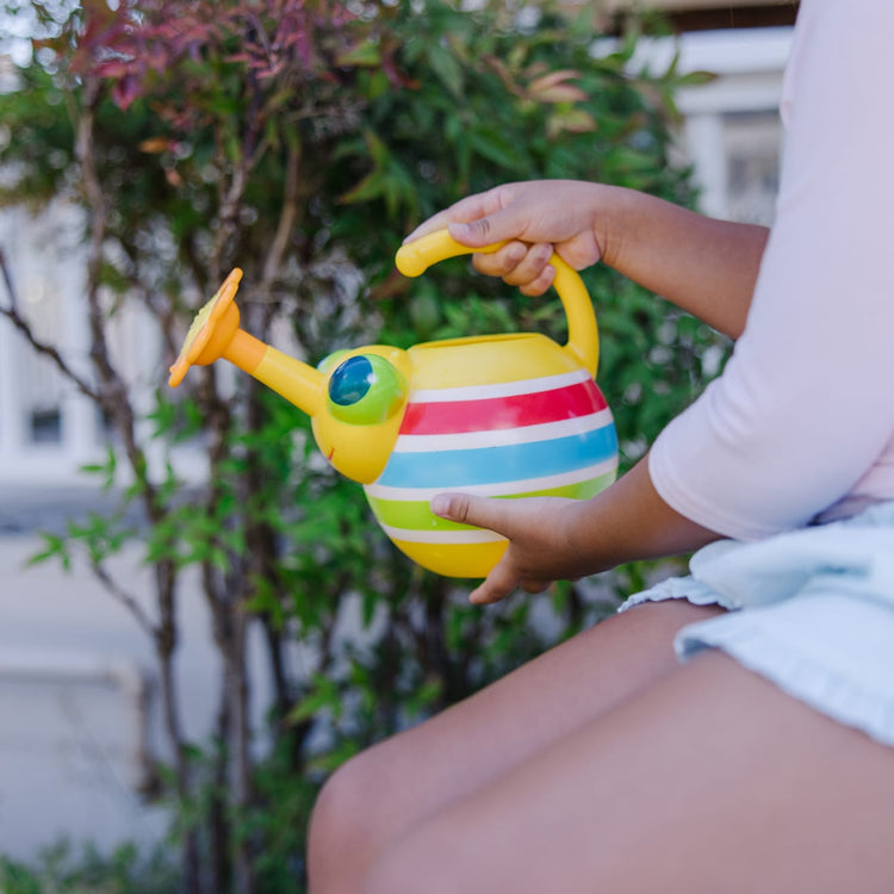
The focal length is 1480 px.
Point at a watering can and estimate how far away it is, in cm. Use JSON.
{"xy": [441, 413], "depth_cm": 83.7}
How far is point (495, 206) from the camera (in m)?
0.883
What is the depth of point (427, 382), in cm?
84.9
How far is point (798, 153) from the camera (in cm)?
67.5
